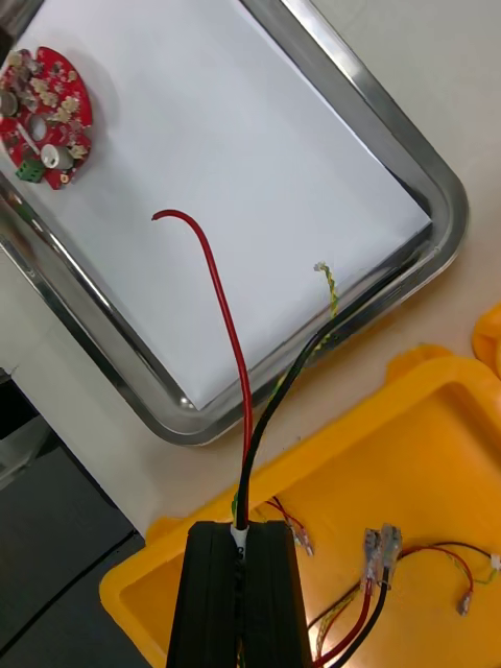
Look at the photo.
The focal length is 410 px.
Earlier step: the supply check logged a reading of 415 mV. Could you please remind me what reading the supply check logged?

415 mV

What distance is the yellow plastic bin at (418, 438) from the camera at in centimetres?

Approximately 29.1 cm

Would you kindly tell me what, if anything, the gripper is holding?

The gripper is holding a bundle of wires, including a red one and a black one.

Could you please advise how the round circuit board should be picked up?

Gently, by its edges.

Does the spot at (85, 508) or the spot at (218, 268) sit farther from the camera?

The spot at (85, 508)

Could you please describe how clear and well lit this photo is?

The photo is evenly lit and reasonably clear, though fine details look a little soft.

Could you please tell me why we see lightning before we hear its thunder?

Light travels much faster through air than sound does, so the flash reaches us first.

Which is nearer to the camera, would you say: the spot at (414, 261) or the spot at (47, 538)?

The spot at (414, 261)

